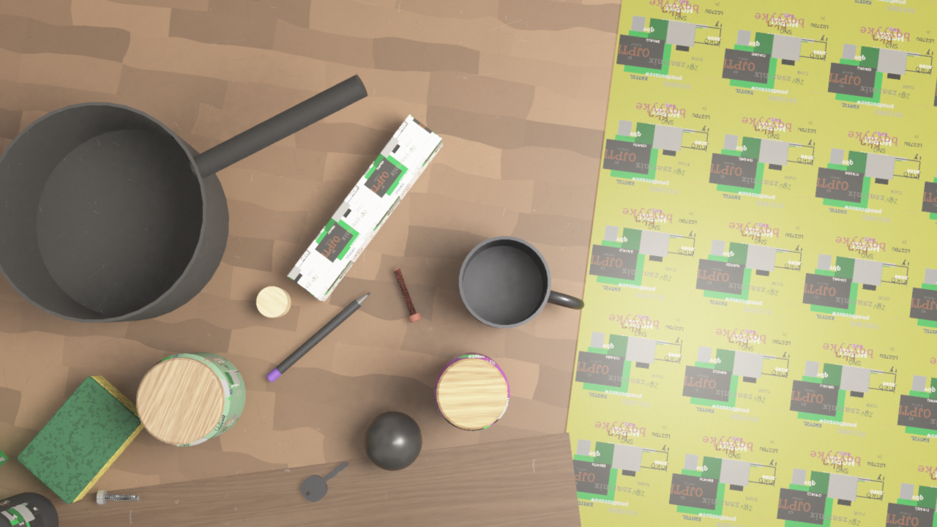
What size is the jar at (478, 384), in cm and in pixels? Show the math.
Physical span ≈ 6.6 cm
Edge pixels: (444, 419), (498, 365)
Apparent span = sqrt((498 - 444)^2 + (419 - 365)^2) = 76 px
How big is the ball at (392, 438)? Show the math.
Physical span ≈ 5.5 cm
Edge pixels: (392, 411), (392, 470)
Apparent span = 470 - 411 = 59 px
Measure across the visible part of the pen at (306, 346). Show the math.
Physical span ≈ 13.1 cm
Edge pixels: (268, 379), (370, 292)
Apparent span = sqrt((370 - 268)^2 + (379 - 292)^2) = 134 px
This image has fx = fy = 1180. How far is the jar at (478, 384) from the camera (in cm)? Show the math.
Depth = focal length * physical span / apparent span = 1180 * 6.6 / 76 = 102.5 cm
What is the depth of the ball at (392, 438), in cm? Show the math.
Depth = focal length * physical span / apparent span = 1180 * 5.5 / 59 = 110.0 cm
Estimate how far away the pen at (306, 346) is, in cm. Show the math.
Depth = focal length * physical span / apparent span = 1180 * 13.1 / 134 = 115.4 cm
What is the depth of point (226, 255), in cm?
117.6
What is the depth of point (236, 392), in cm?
111.6
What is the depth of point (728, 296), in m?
2.111
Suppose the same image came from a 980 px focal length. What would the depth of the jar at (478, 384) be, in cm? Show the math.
Depth = focal length * physical span / apparent span = 980 * 6.6 / 76 = 85.1 cm
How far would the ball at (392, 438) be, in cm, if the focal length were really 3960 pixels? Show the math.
Depth = focal length * physical span / apparent span = 3960 * 5.5 / 59 = 369.2 cm
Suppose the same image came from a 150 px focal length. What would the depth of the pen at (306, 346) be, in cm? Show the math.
Depth = focal length * physical span / apparent span = 150 * 13.1 / 134 = 14.7 cm
